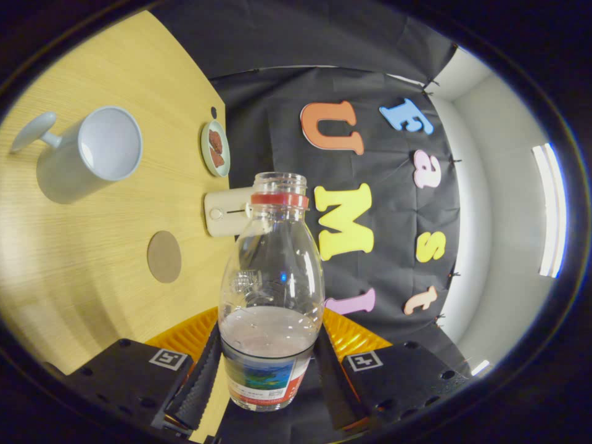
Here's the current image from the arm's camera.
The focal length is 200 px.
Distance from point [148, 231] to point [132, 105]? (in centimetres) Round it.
28 cm.
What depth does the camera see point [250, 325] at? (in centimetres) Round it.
9 cm.
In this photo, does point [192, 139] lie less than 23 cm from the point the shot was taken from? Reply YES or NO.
NO.
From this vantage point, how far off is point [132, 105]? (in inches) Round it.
8 in.
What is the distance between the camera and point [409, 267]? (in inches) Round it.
39 in.
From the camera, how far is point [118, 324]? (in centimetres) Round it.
16 cm.
